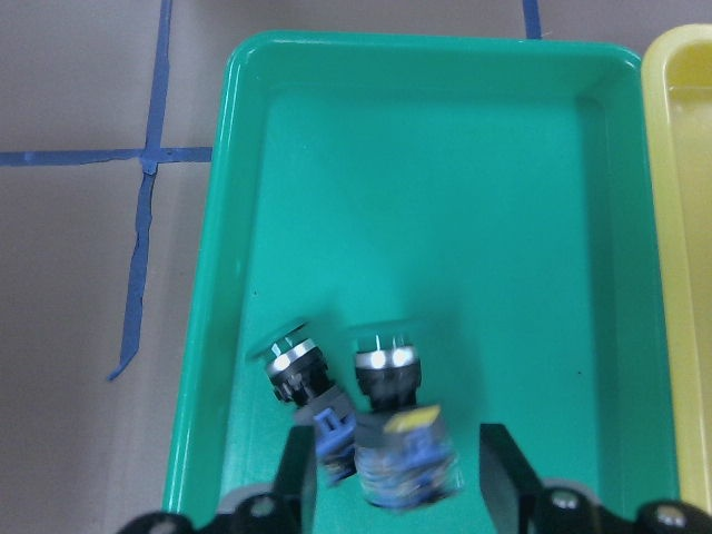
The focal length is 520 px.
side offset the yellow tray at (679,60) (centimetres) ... 17.3 right
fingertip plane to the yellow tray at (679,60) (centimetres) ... 15.6
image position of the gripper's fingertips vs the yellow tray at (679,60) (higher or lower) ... lower
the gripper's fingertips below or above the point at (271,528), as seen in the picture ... above
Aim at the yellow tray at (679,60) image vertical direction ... up
